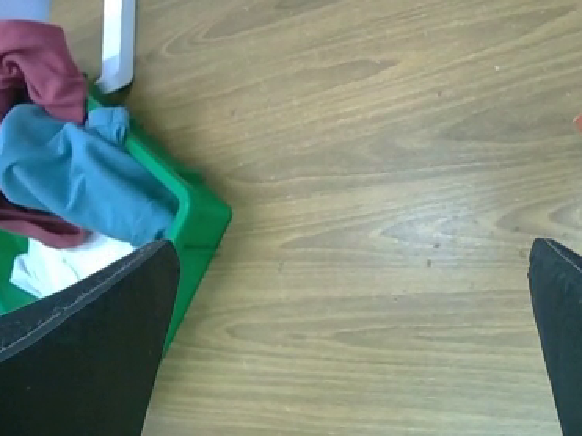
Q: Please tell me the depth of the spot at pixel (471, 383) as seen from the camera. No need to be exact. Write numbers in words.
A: Thirty-nine centimetres.
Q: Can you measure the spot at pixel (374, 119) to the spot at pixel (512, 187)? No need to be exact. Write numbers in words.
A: Thirteen centimetres.
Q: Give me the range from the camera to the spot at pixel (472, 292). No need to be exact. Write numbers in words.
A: Forty centimetres.
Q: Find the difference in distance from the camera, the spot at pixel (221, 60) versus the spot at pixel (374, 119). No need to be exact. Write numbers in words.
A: Thirteen centimetres.
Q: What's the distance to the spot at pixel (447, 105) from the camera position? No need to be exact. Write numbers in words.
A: Forty-two centimetres.
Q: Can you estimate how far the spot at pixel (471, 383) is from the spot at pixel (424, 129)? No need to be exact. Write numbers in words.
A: Eighteen centimetres.
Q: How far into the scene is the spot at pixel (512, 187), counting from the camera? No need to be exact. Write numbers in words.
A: Thirty-nine centimetres.
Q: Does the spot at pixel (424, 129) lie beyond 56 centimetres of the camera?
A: No.
